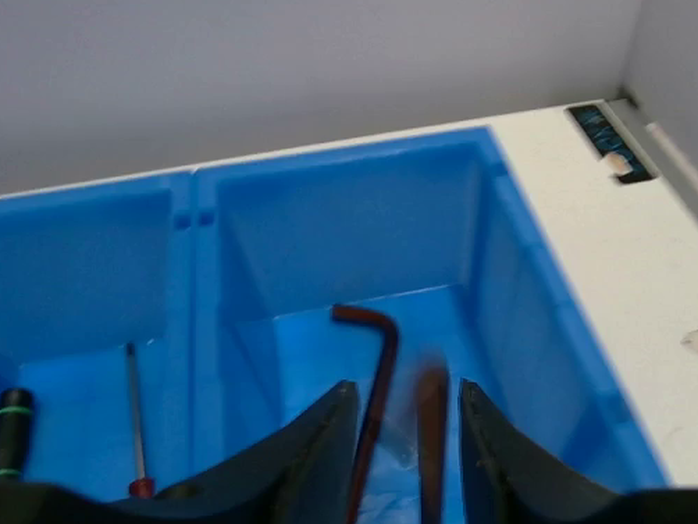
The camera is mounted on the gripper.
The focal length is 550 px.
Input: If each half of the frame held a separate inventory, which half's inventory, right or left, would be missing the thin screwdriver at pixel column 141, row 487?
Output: Right.
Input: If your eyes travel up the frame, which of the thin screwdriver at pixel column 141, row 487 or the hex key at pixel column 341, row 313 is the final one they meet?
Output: The hex key.
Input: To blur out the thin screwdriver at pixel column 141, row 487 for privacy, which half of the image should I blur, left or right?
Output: Left.
